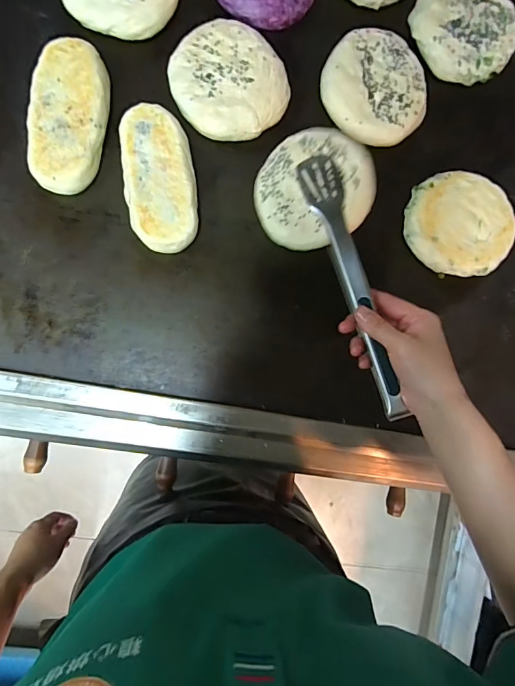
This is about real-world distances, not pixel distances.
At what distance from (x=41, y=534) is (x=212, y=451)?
11.53 inches

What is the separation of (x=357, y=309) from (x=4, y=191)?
37.6 cm

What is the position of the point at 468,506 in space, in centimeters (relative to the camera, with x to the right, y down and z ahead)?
(18.4, 14.3, 35.3)

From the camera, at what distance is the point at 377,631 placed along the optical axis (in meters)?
0.26

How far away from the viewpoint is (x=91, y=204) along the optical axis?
1.385 ft

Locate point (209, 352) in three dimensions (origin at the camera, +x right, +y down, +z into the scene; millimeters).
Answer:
(-52, 10, 436)

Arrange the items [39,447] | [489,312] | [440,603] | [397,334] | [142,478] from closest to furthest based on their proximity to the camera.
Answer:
[397,334] < [489,312] < [39,447] < [142,478] < [440,603]

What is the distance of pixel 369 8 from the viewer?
1.553ft

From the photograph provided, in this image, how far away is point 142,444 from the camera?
447 mm

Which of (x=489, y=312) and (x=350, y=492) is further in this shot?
(x=350, y=492)

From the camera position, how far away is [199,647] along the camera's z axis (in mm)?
207

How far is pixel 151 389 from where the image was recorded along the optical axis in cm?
42.2

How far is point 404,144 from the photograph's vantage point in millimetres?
467

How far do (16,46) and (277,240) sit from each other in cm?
32.7

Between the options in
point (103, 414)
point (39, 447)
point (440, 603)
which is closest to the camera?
point (103, 414)

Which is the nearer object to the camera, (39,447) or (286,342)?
(286,342)

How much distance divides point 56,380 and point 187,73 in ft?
1.13

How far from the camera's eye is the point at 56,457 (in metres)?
1.33

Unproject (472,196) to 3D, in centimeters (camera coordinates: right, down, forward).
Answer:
(24.3, -16.6, 45.7)

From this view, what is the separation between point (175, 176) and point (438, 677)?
439 mm

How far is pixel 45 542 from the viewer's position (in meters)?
0.54

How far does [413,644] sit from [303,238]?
34.7 centimetres
